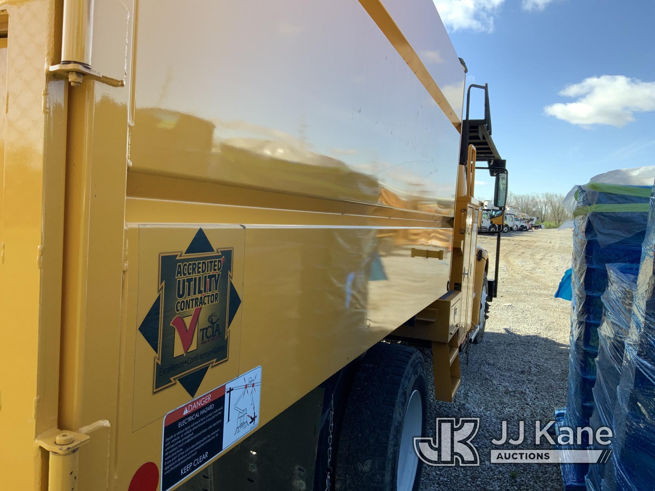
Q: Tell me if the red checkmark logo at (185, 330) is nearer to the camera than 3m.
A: yep
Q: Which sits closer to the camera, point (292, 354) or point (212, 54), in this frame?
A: point (212, 54)
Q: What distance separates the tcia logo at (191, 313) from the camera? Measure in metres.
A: 1.32
